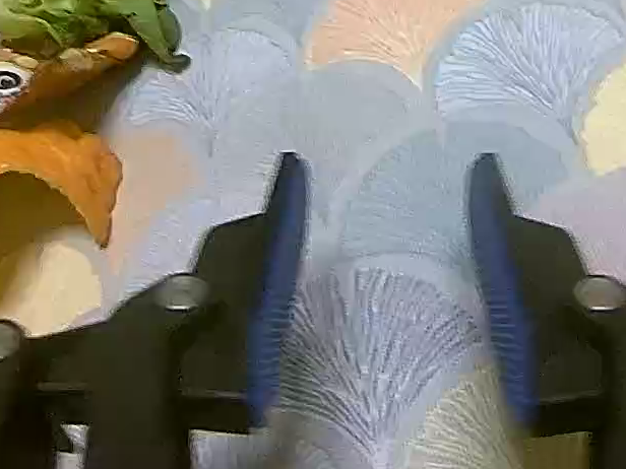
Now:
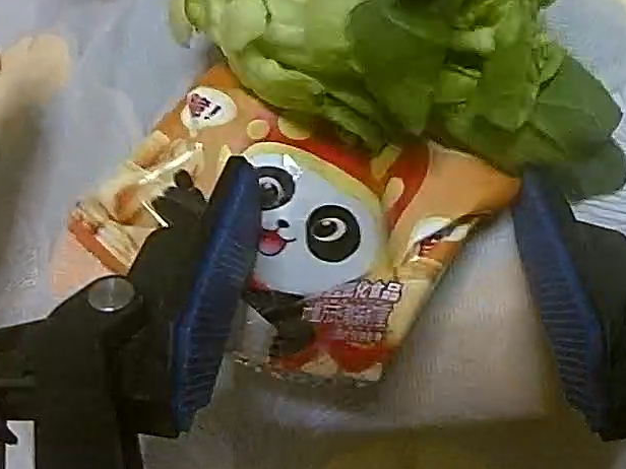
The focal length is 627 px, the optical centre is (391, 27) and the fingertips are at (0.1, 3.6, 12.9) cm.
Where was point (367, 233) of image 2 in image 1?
[24, 80]
